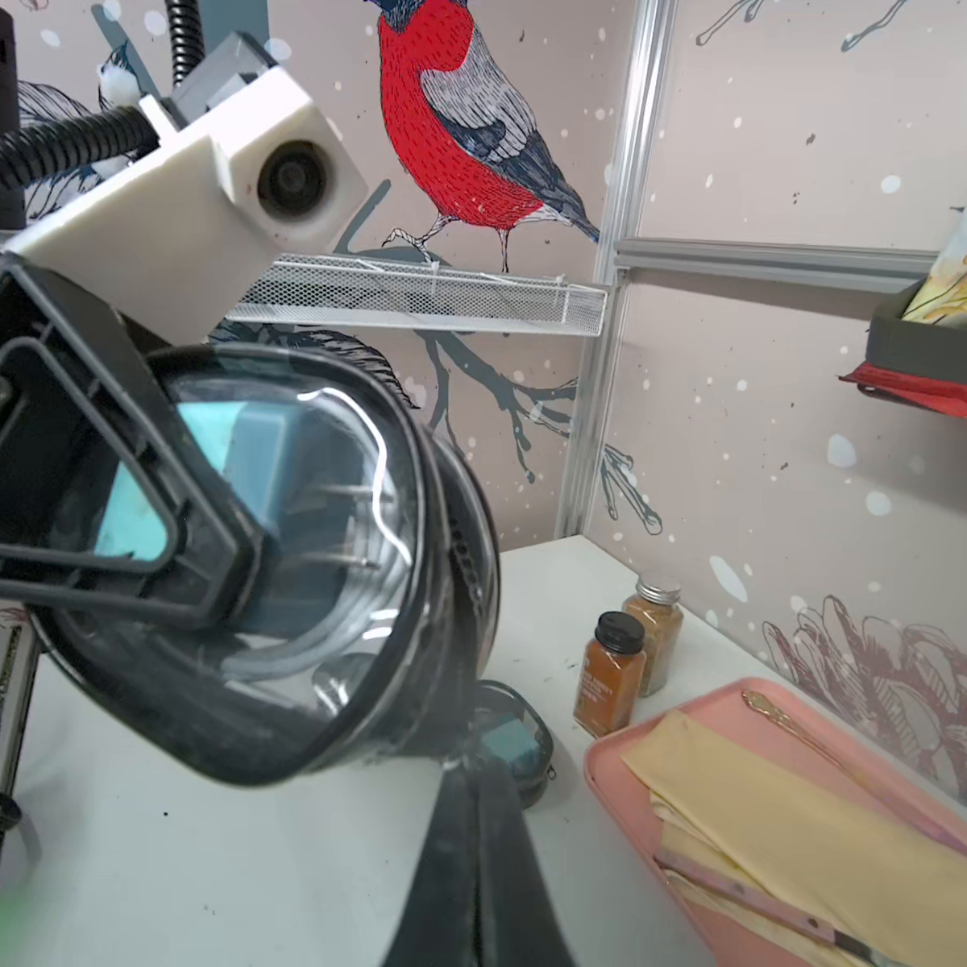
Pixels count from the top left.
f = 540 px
Operator: More than 3.7cm wide: is that true of the orange-labelled spice jar at pixel <612, 656>?
Robot: yes
Operator: Work out how long the orange-labelled spice jar at pixel <612, 656> is.
Robot: roughly 11.1cm
